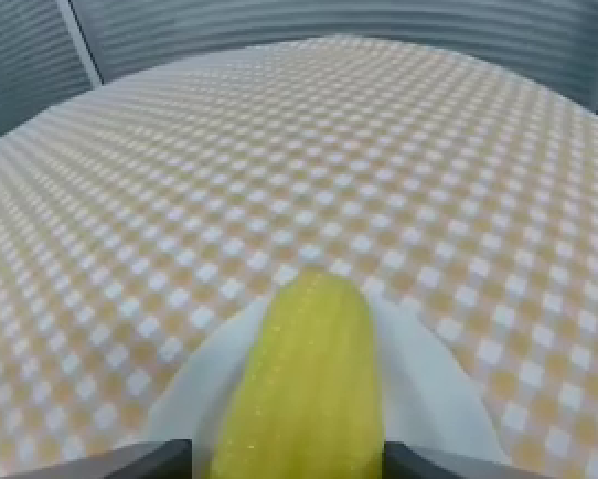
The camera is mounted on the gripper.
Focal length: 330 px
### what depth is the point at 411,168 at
About 8.8in

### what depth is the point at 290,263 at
About 6.8in

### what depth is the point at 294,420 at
About 3.4in

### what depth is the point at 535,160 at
About 8.7in

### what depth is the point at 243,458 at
About 3.1in

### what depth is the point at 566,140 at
About 9.6in

